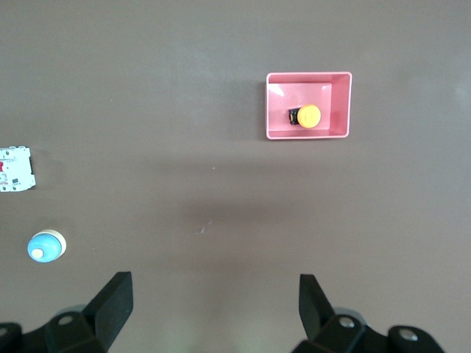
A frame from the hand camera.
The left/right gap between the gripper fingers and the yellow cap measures 13.3 centimetres to the right.
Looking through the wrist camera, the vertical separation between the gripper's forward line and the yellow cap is 12.9 centimetres up.
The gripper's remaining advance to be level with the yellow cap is 31.9 centimetres.
